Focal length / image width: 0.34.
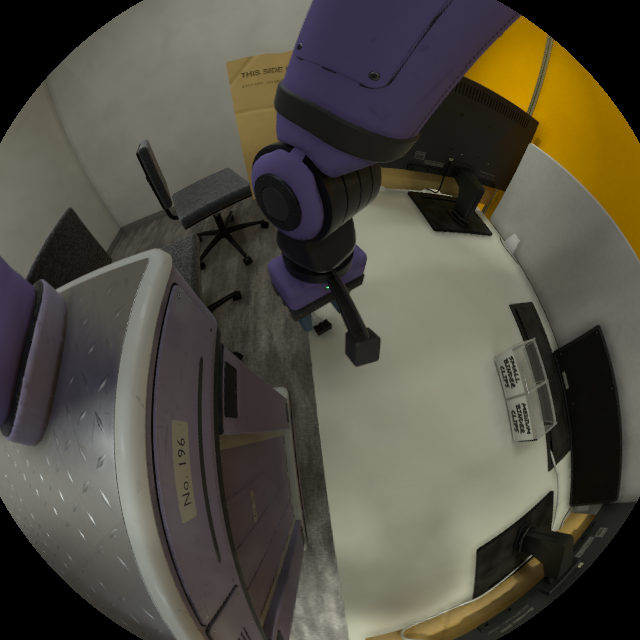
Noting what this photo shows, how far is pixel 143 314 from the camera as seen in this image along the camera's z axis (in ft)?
0.404

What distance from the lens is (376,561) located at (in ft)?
0.568

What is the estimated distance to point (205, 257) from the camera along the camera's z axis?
4.650 feet

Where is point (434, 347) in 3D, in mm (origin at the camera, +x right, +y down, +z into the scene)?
(189, 45, 329)

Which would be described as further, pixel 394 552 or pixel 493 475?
pixel 493 475

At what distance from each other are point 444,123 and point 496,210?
327 millimetres

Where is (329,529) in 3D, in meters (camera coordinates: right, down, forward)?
(0.044, 0.968, 0.691)

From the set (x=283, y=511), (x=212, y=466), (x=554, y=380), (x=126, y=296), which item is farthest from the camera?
(x=283, y=511)

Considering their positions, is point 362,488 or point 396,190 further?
point 396,190

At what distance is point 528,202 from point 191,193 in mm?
1580

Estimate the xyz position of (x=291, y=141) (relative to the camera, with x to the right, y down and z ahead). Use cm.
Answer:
(-1.5, -9.3, 8.8)

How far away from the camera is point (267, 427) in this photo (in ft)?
1.430

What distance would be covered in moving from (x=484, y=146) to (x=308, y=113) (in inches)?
24.28

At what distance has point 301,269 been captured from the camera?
0.626 feet

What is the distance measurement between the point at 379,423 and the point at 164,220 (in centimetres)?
249.4

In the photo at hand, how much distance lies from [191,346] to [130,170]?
7.792 ft

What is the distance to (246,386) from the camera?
0.345 metres

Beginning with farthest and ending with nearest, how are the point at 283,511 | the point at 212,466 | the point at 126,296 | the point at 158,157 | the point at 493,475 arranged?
1. the point at 158,157
2. the point at 283,511
3. the point at 493,475
4. the point at 212,466
5. the point at 126,296

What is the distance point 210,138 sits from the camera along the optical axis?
120.3 centimetres

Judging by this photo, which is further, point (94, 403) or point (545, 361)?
point (545, 361)

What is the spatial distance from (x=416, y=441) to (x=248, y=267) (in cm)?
135.3

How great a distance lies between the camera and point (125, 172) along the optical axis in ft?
3.760

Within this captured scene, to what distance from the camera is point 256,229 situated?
1.534m
